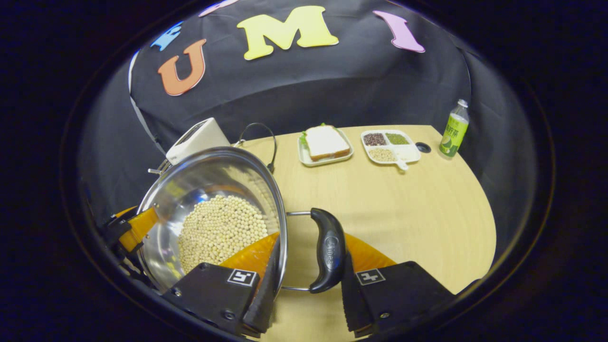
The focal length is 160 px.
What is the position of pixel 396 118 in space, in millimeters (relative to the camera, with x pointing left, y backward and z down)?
(-425, -571, -299)

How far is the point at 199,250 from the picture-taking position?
0.158 metres

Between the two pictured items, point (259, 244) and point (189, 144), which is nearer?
point (259, 244)

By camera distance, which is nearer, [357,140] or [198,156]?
[198,156]

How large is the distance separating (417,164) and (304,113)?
469mm

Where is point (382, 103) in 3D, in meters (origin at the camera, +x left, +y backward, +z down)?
(-0.327, -0.524, -0.345)

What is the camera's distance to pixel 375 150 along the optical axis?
0.385 metres

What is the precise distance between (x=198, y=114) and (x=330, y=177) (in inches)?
25.75

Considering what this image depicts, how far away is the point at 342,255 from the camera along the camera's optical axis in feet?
0.299

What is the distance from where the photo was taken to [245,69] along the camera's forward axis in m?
0.420

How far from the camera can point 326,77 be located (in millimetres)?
460

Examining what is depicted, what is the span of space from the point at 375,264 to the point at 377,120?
68.1cm

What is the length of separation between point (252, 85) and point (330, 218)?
1.990 ft

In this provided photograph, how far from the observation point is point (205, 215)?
206 mm

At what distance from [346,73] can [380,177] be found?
1.473 feet

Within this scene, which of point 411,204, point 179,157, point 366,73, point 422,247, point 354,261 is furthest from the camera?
point 366,73

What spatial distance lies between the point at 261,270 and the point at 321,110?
0.623m

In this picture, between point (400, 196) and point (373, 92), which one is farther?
point (373, 92)

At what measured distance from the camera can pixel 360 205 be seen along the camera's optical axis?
0.300 m

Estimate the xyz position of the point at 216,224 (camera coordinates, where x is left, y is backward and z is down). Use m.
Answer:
(0.136, -0.194, 0.086)

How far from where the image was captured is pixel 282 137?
0.546 m

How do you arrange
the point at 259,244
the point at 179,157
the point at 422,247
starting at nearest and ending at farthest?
1. the point at 259,244
2. the point at 422,247
3. the point at 179,157

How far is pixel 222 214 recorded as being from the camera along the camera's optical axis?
20.7 centimetres
